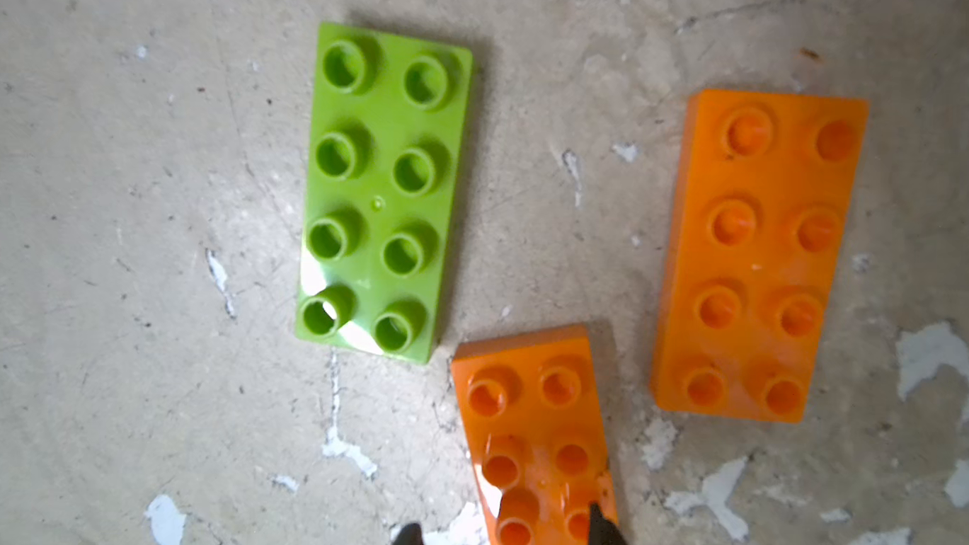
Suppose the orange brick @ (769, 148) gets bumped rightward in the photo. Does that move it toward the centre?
no

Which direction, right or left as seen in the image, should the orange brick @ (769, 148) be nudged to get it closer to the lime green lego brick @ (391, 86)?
left

